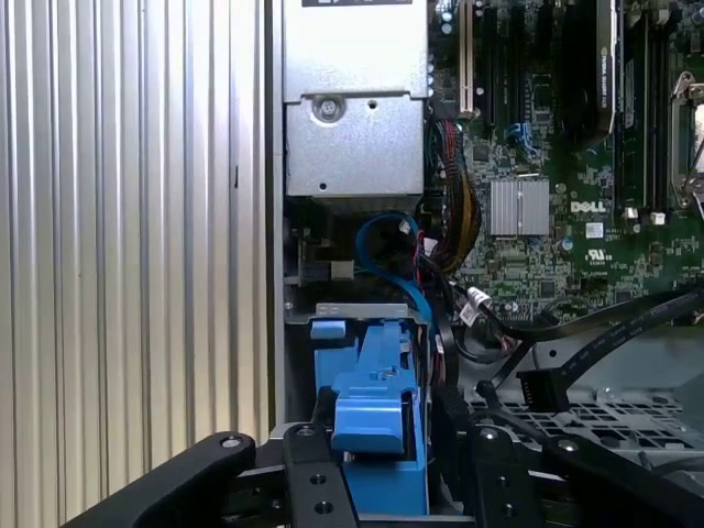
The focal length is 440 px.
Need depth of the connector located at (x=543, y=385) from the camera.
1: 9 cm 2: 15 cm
2
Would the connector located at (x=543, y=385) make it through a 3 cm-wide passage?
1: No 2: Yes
2
